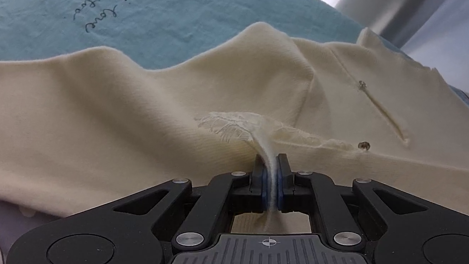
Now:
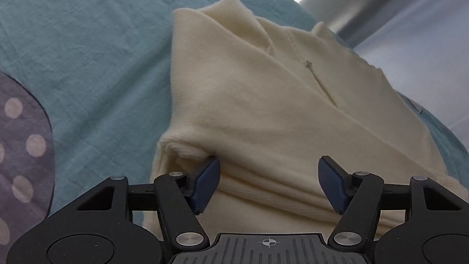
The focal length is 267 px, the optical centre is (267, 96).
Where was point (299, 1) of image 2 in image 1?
[335, 5]
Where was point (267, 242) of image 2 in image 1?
on the gripper
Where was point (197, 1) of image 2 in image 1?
[219, 32]
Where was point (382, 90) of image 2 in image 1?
[441, 95]
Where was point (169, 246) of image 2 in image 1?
on the gripper
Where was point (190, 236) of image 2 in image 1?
on the gripper
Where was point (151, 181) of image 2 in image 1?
out of view
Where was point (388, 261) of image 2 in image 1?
on the gripper
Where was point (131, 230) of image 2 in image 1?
on the gripper
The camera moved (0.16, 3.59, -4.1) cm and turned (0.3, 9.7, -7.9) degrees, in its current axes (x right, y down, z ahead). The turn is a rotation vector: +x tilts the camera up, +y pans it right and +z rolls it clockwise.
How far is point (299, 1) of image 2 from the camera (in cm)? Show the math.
Match in image 1: (335, 5)
Lens distortion: too large to triangulate
Depth ≈ 42.2 cm
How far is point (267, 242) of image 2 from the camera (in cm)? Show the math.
Match in image 1: it moves with the camera, so can't triangulate
Depth ≈ 5.9 cm
